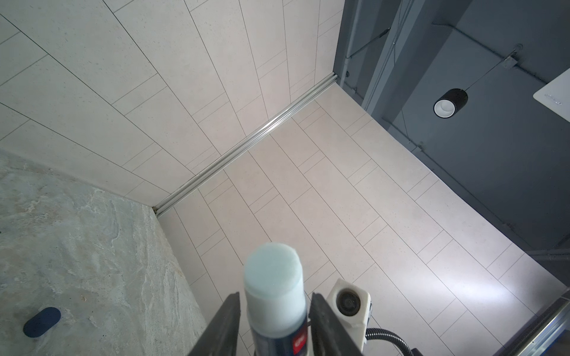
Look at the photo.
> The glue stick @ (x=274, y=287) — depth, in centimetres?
7.4 centimetres
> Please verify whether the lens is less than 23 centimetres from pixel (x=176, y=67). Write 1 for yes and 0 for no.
0
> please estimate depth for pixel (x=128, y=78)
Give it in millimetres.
459 millimetres
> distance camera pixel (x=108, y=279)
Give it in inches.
16.5 inches
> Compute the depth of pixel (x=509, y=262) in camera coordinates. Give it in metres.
0.648 metres
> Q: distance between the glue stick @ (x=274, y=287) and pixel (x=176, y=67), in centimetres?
59.4 centimetres
